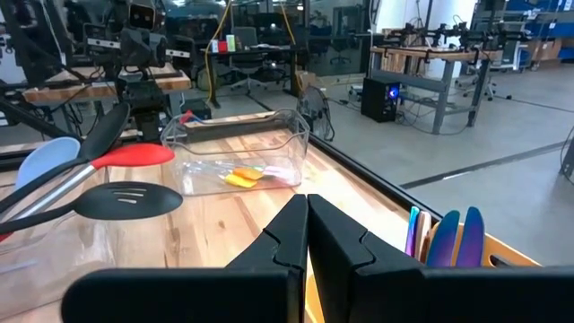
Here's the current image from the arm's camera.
range to point (482, 88):
3.22 m
camera range gap point (522, 57) over point (273, 123):
3.76 m
point (397, 15) distance from viewpoint:
4.22 m
